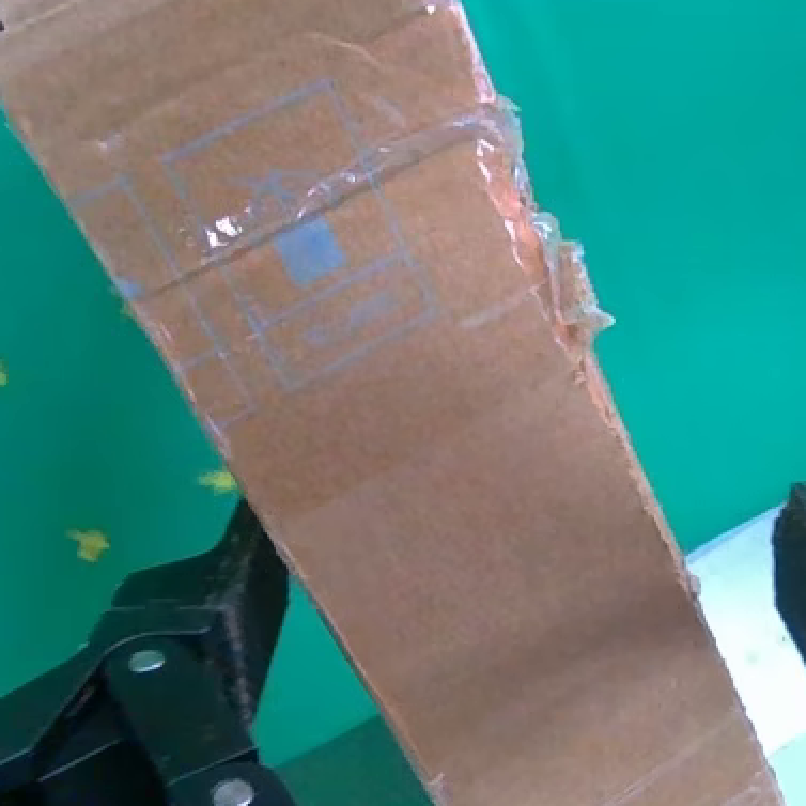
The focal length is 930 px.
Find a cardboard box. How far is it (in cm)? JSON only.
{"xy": [259, 114], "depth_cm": 11.0}
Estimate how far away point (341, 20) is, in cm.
10.9
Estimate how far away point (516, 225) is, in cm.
12.0
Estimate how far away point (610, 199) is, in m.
0.350
